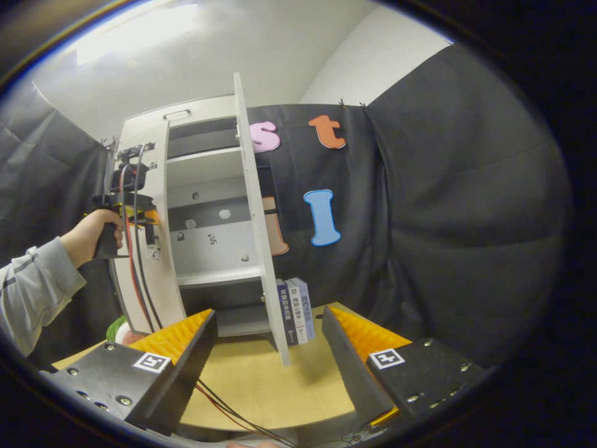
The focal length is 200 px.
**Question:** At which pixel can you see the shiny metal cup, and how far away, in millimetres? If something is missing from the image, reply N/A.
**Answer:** N/A

